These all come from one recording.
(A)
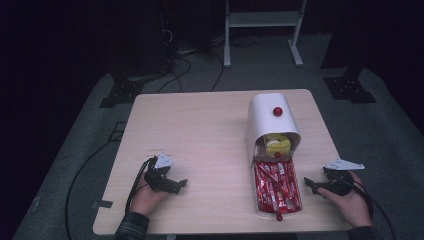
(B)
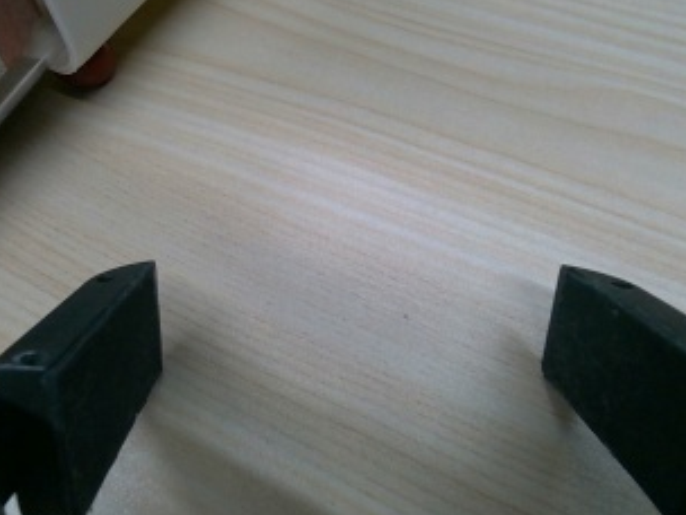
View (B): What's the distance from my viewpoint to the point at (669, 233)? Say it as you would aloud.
twelve centimetres

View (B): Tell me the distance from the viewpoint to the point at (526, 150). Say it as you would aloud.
thirteen centimetres

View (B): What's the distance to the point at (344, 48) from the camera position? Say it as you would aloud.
fifteen centimetres

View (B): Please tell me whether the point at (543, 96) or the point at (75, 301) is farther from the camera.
the point at (543, 96)

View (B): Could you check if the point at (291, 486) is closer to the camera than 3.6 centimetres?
no

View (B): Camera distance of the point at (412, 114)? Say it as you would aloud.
fourteen centimetres

